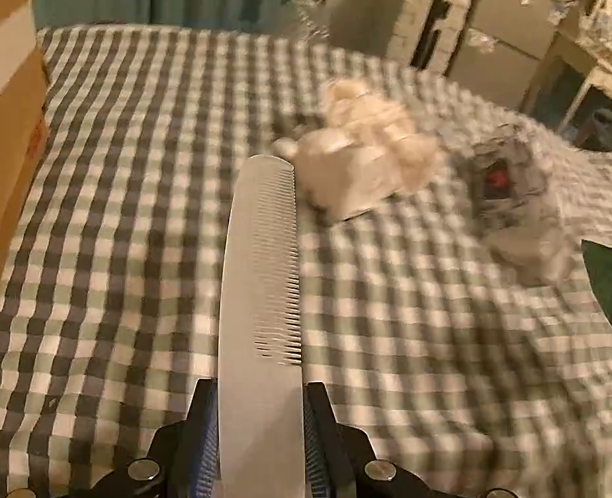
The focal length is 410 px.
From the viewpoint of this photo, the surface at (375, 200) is 0.25 m away.
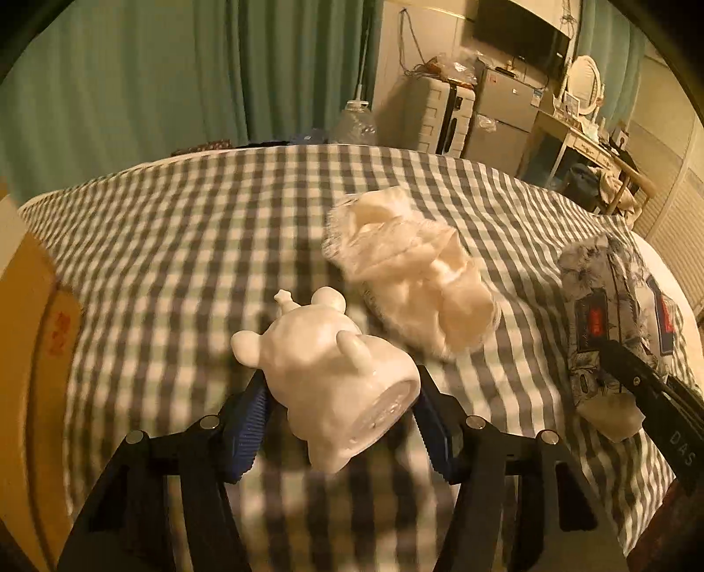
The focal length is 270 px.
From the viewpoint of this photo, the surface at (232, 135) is 1.41 m away.
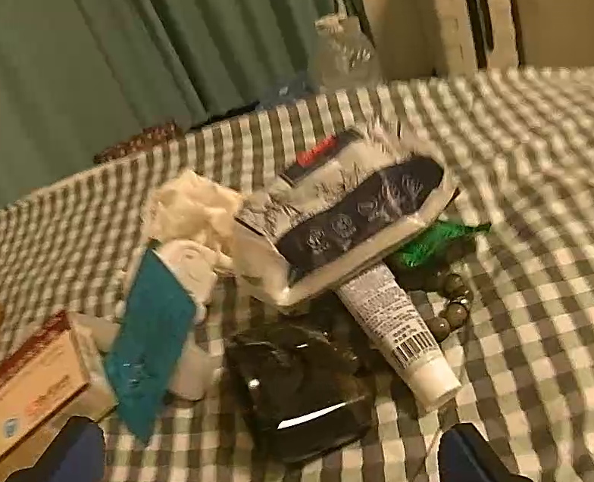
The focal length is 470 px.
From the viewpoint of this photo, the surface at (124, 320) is 0.25 m away.
